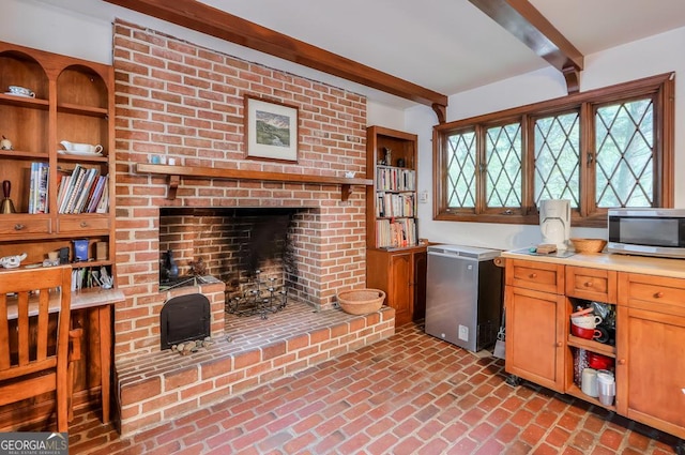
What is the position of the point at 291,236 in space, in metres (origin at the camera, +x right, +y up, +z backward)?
(-0.52, -0.09, -3.35)

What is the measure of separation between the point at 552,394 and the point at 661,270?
1.00 m

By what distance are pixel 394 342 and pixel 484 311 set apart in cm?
80

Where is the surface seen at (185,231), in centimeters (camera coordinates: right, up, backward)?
(-130, -4, -272)

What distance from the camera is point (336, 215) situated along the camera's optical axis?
10.3ft

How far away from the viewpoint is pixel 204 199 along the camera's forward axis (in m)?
2.34

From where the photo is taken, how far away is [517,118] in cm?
291

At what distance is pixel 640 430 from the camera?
175 centimetres

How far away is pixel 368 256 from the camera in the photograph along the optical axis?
132 inches

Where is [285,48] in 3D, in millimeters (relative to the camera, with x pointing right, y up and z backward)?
(-383, 1195, -2201)

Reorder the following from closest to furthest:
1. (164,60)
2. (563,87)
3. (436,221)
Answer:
1. (164,60)
2. (563,87)
3. (436,221)

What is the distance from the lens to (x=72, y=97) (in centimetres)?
194

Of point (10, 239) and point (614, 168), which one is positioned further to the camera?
point (614, 168)

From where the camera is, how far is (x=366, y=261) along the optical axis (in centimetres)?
338

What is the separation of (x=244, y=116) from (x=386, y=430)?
2285 millimetres

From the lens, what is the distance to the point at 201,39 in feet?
7.19

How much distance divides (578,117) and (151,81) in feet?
10.2

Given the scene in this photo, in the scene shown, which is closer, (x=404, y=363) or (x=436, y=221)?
(x=404, y=363)

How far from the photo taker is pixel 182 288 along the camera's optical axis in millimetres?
2270

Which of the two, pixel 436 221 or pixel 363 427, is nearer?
pixel 363 427

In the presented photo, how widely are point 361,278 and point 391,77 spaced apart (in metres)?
1.90

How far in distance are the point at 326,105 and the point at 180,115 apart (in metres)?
1.29

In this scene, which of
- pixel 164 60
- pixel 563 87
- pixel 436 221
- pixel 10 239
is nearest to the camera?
pixel 10 239
